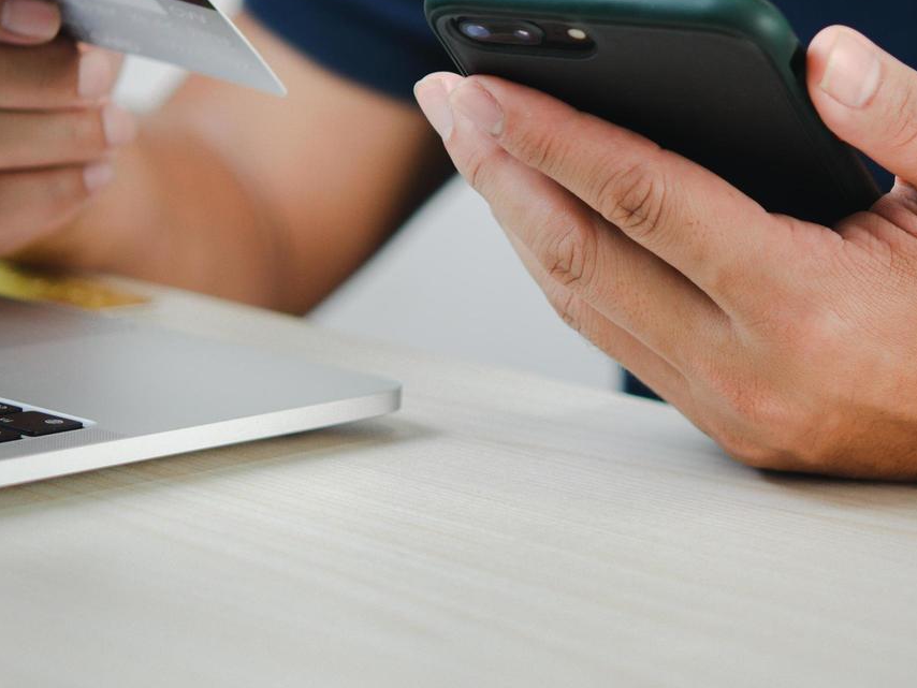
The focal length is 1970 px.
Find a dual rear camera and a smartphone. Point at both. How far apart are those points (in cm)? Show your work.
Dual rear camera: pixel (526, 33), depth ~ 36.9 cm
Smartphone: pixel (661, 73), depth ~ 36.4 cm
Offset in the image plane ~ 2.6 cm
Depth offset = 36.9 - 36.4 = 0.5 cm
Straight-line distance = sqrt(offset in the image plane**2 + depth offset**2) = sqrt(2.6**2 + 0.5**2) = 2.6 cm
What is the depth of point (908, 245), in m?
0.391
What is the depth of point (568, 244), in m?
0.403
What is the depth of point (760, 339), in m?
0.394
